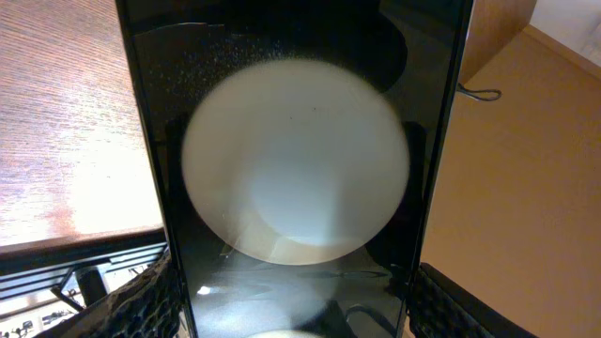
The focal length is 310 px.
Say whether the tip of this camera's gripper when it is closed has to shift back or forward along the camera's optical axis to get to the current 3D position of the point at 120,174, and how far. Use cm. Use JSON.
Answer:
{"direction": "forward", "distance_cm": 22.8}

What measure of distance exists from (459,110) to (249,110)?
3.107ft

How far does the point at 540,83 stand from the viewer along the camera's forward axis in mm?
796

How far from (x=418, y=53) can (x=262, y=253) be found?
65 millimetres

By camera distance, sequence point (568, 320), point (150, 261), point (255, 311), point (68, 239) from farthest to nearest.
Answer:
point (568, 320)
point (150, 261)
point (68, 239)
point (255, 311)

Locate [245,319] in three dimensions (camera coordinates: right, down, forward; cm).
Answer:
(-1.8, 4.9, 9.8)

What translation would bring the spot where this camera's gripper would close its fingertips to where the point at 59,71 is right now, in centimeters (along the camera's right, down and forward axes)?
(-16.9, -10.3, 11.7)

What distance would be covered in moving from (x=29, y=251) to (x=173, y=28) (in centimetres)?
39.3

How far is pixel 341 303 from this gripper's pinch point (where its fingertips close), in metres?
0.016

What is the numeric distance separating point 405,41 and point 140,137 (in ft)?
0.975

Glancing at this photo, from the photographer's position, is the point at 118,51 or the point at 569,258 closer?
the point at 118,51

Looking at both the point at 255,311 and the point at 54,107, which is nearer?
the point at 255,311

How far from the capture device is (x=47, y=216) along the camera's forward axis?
306 millimetres

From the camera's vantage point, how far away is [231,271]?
90mm

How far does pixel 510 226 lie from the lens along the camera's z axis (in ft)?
2.627

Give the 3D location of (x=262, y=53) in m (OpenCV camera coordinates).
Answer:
(-0.009, -0.026, 0.068)

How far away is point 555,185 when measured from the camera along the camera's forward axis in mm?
759

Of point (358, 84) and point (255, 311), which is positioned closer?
point (358, 84)

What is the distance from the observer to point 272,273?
9.0cm

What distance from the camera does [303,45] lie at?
6.7 centimetres

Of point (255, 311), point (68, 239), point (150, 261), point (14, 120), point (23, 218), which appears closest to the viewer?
point (255, 311)

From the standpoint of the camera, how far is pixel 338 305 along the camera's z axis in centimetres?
9.6

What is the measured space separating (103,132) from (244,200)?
0.831ft

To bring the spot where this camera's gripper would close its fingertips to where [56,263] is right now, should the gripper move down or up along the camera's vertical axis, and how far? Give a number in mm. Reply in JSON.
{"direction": "down", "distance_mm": 80}

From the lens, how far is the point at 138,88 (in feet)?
0.230

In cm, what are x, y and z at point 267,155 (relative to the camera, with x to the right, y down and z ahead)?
(-0.8, -0.4, 7.6)

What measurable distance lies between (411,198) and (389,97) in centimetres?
2.8
